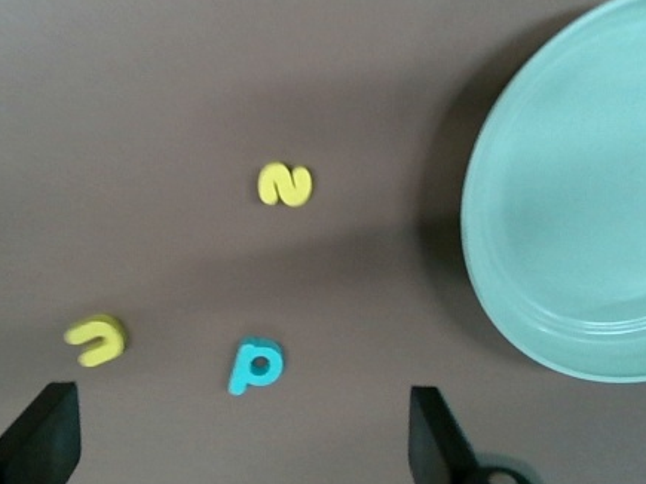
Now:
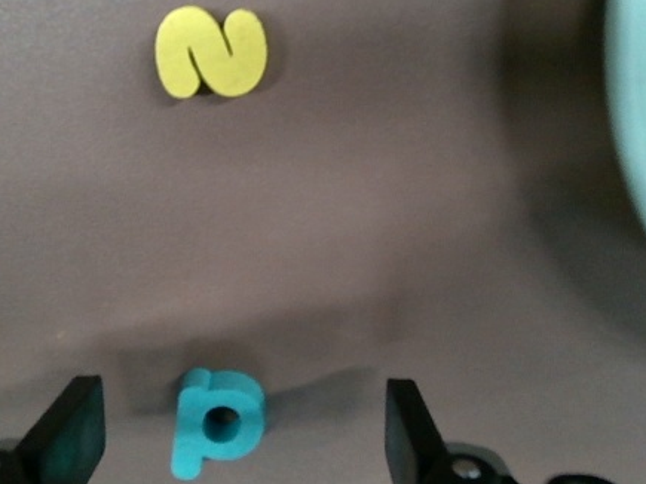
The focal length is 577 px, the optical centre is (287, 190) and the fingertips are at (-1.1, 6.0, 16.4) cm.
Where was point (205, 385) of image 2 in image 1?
[253, 344]
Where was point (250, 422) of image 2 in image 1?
[274, 366]
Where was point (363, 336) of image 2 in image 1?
[338, 327]
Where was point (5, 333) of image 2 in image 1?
[153, 307]
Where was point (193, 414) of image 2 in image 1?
[245, 359]
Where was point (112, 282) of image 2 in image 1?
[212, 287]
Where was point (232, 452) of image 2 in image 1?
[263, 381]
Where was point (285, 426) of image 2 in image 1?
[292, 370]
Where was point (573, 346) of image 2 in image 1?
[441, 340]
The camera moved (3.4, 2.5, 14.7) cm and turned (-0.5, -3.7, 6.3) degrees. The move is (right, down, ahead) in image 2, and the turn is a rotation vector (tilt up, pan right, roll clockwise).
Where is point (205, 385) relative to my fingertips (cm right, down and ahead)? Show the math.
Match in image 1: (253, 344)
Lens distortion: small
With the camera's turn undone = (253, 344) rotated by (0.5, 3.7, -6.3) degrees = (307, 339)
Parallax in x = 307 - 205 = 102 px
Pixels from centre = 307 - 287 = 20 px
Depth = (focal length · move right - pixels from centre · move ahead) / parallax = (577 · 3.4 - 20 · 14.7) / 102 = (1961.8 - 294) / 102 = 1667.8 / 102 = 16.4 cm
Right of the camera = (x - centre x) · depth / focal length = (205 - 287) · 16.4 / 577 = -2.3 cm
Down from the camera = (y - centre y) · depth / focal length = (385 - 190) · 16.4 / 577 = 5.5 cm
Offset = (right, down, depth) - fingertips = (-2.3, 5.5, 16.4) - (-1.1, 6.0, 16.4) = (-1.2, -0.5, 0.0) cm
Between the fingers? yes
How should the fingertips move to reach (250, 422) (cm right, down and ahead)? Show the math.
Match in image 1: (274, 366)
Lens distortion: small
With the camera's turn undone = (274, 366) rotated by (0.5, 3.7, -6.3) degrees = (330, 359)
Parallax in x = 330 - 250 = 80 px
Pixels from centre = 330 - 287 = 43 px
Depth = (focal length · move right - pixels from centre · move ahead) / parallax = (577 · 3.4 - 43 · 14.7) / 80 = (1961.8 - 632.1) / 80 = 1329.7 / 80 = 16.6 cm
Right of the camera = (x - centre x) · depth / focal length = (250 - 287) · 16.6 / 577 = -1.1 cm
Down from the camera = (y - centre y) · depth / focal length = (422 - 190) · 16.6 / 577 = 6.7 cm
Offset = (right, down, depth) - fingertips = (-1.1, 6.7, 16.6) - (-1.1, 6.0, 16.4) = (0.0, 0.7, 0.2) cm
Between the fingers? yes
